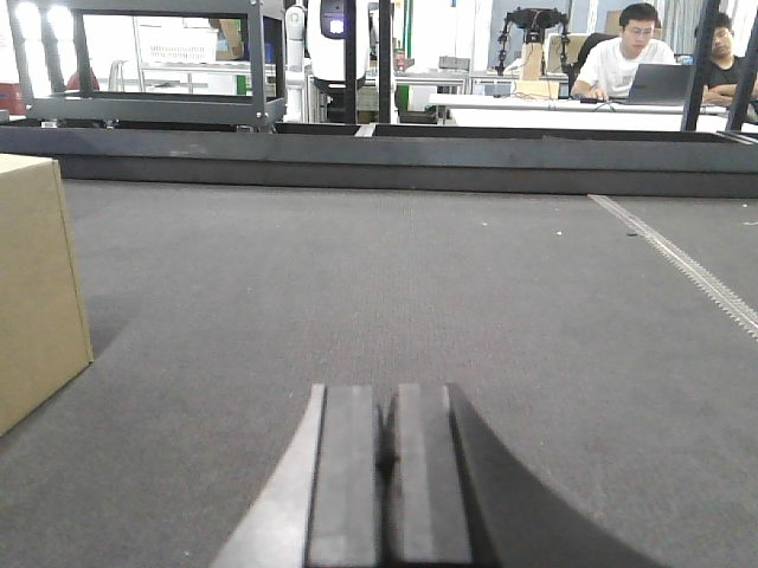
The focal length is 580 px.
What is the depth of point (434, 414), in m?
0.100
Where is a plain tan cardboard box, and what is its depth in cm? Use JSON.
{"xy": [45, 348], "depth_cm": 39.5}
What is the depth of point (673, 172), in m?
0.939
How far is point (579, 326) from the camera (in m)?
0.519
